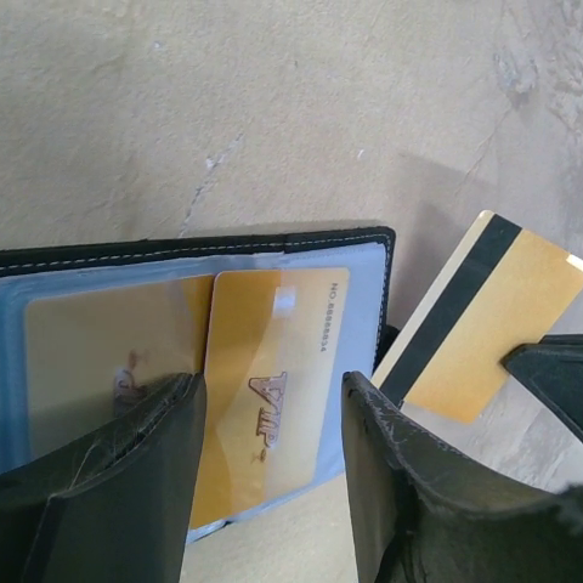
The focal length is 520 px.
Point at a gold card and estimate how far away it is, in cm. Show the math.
Position in the image: (117, 337)
Endpoints: (27, 379), (203, 354)
Size in pixels = sqrt((203 - 27)^2 + (379 - 354)^2) = 178 px
Actual size: about 4.6 cm
Distance from the camera = focal length * actual size / size in pixels = 520 * 4.6 / 178 = 13.4 cm
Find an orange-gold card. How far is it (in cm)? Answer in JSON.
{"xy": [277, 309], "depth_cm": 16.6}
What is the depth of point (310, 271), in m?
0.172
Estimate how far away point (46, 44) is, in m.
0.111
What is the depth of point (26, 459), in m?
0.124
